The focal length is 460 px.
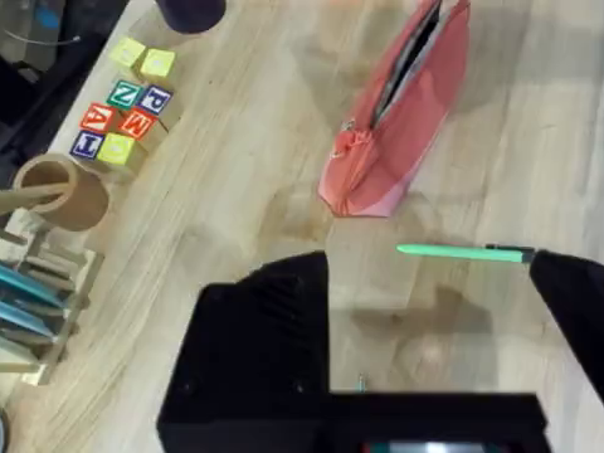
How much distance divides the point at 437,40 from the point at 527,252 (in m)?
0.206

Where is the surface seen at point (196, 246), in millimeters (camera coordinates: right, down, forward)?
(-102, 19, 454)

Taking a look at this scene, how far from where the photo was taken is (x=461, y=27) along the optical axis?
16.19 inches

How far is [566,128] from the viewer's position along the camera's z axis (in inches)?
17.86

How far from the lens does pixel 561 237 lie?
0.420 metres

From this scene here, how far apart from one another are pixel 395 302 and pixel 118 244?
0.276 m

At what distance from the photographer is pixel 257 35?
0.526 m

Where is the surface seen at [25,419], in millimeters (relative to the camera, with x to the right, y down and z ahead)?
(-245, 172, 419)

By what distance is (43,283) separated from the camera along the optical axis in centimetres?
40.2

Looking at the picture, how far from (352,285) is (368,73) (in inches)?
9.17

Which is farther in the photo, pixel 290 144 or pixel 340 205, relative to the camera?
pixel 290 144

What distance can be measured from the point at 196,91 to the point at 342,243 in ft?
0.776

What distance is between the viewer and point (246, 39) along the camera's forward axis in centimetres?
52.6

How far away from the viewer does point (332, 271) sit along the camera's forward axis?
431mm

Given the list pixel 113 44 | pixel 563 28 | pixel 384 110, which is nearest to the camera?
pixel 384 110

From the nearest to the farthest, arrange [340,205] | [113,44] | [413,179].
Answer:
[340,205] → [413,179] → [113,44]

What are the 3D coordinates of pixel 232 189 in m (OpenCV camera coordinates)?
(-0.070, -0.038, 0.469)

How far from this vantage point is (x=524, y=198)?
435mm

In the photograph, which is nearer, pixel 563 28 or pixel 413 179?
pixel 413 179

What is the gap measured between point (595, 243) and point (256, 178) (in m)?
0.333

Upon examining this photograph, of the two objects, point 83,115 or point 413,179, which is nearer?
point 413,179

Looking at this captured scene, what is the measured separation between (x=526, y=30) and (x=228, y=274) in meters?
0.415

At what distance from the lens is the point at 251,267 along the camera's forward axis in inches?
17.38
